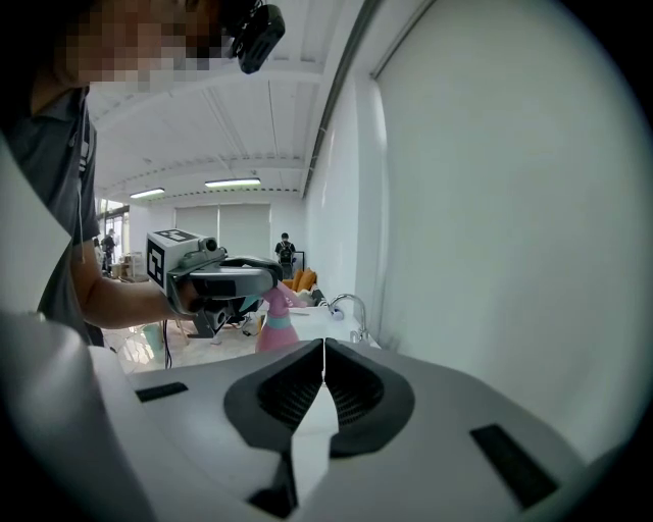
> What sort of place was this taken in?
A bright, white-walled indoor room
> Estimate, in the real 3D scene, the distance from pixel [266, 146] to the pink bottle at [274, 324]. I need it in inches. No need to be exact.
108
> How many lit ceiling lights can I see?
There are two lit ceiling lights.
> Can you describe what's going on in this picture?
A person in a dark short-sleeved shirt, with their face blurred out, is holding a gripper device with black-and-white square markers on it, next to a pink spray bottle. Behind them is a bright white room with a sink faucet, ceiling lights and other people in the background. The jaws of the camera's own gripper fill the lower part of the view.
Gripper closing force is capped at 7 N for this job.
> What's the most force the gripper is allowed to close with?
7 N
